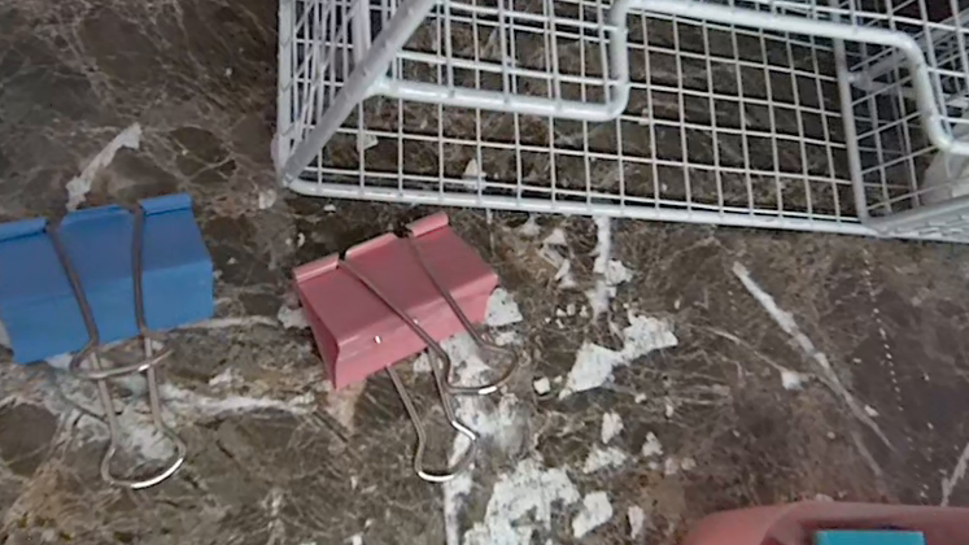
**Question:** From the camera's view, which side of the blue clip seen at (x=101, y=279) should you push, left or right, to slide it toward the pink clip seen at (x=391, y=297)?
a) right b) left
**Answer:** b)

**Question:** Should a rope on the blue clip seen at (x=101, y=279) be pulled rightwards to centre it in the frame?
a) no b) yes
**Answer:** b)

